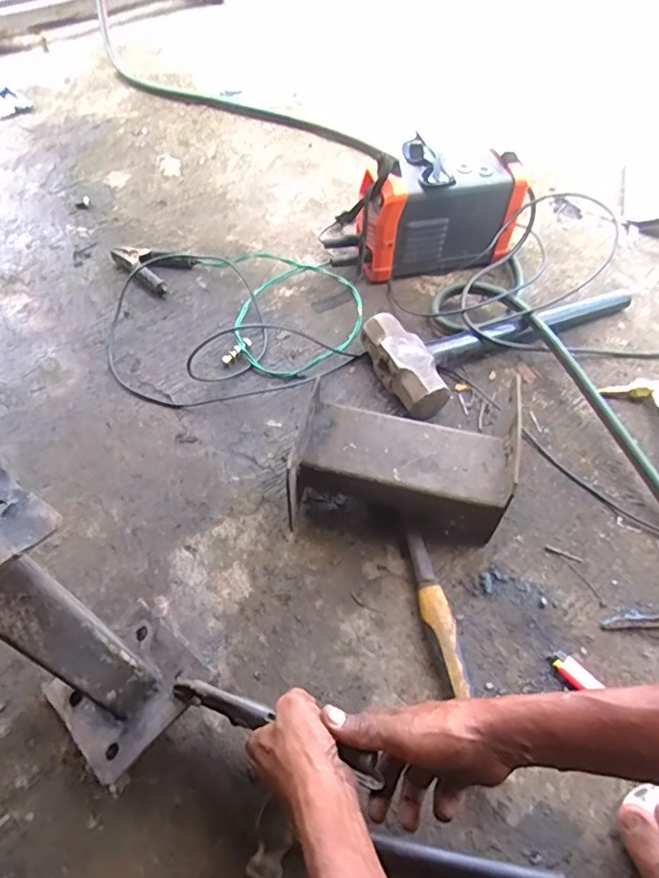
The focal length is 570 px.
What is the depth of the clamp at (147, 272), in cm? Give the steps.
Endpoints: (109, 251), (194, 266)
Physical size ≈ 14.7 cm
Size in the image = √((194 - 109)² + (266 - 251)²) = 86 px
Distance from the camera = focal length × physical size / size in the image = 570 × 14.7 / 86 = 97.4 cm
